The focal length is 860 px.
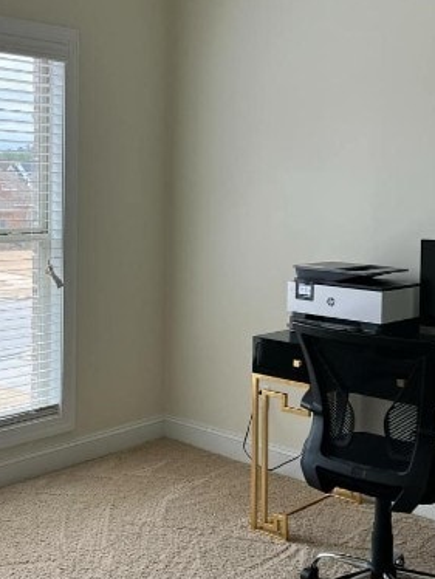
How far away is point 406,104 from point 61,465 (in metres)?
2.34

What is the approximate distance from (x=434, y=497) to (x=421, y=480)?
0.10 m

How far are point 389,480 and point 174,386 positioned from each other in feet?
7.01

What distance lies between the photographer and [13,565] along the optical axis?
10.4ft

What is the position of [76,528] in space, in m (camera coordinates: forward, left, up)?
(3.51, 0.58, -0.97)

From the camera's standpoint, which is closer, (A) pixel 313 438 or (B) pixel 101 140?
(A) pixel 313 438

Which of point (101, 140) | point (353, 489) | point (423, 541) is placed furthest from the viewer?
point (101, 140)

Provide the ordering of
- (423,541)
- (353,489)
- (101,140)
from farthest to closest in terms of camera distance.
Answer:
(101,140)
(423,541)
(353,489)

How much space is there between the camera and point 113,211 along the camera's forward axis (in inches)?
172

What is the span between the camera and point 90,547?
3.35 m

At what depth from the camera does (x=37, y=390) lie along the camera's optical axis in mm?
4105

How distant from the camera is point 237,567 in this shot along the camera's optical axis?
3245 mm

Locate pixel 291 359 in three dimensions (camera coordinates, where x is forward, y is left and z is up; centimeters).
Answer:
(345, -29, -28)

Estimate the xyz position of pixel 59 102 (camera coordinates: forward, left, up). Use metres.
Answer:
(4.00, 0.75, 0.89)

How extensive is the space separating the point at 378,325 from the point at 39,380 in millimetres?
1670

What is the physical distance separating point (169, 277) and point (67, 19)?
1495mm

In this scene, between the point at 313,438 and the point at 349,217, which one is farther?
the point at 349,217

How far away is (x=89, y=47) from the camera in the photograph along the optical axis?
4113mm

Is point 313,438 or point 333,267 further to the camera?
point 333,267

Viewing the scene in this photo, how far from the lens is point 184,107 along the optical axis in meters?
4.55

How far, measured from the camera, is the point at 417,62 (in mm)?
3730

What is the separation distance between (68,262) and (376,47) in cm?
174

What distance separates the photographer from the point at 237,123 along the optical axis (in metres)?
4.35
